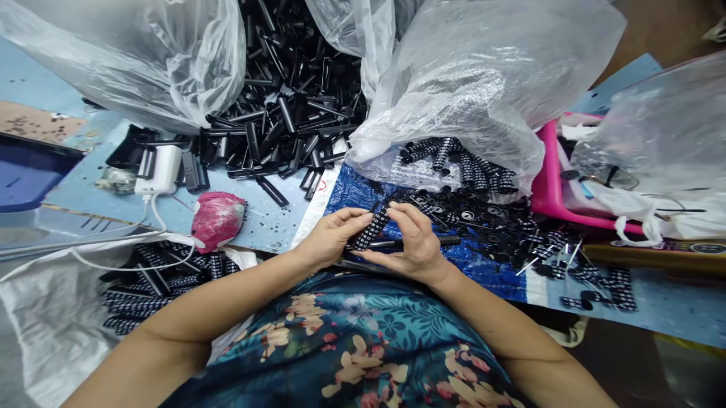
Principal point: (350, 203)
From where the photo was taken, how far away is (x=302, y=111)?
40.5 cm

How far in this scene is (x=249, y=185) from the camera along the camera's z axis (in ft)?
1.277

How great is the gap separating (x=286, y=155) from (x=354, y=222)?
24.7cm

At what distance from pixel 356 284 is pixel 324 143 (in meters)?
0.393

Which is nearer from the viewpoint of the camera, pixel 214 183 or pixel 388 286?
pixel 388 286

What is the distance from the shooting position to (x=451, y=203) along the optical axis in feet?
1.225

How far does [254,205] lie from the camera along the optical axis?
375mm

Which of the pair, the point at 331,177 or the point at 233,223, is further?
the point at 331,177

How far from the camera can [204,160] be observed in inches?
15.02

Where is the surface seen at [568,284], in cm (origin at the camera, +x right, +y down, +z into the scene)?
(42.1, 20.8, 34.1)

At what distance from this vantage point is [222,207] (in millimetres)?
322

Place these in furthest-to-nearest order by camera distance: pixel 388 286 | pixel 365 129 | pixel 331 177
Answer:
1. pixel 331 177
2. pixel 388 286
3. pixel 365 129

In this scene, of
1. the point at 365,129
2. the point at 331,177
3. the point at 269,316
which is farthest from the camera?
the point at 331,177

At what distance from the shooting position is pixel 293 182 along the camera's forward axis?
39.4cm

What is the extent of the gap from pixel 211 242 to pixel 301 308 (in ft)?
0.713

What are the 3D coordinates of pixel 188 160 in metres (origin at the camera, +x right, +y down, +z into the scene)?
(-0.359, -0.127, 0.390)

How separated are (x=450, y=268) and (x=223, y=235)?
0.384 meters

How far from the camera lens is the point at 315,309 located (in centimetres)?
23.7

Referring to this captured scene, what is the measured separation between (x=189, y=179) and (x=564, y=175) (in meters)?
0.725

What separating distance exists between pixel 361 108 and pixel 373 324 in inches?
21.04

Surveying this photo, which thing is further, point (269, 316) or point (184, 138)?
point (184, 138)

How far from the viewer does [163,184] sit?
36.7 centimetres

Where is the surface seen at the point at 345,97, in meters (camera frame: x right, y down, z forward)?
(-0.011, -0.335, 0.422)
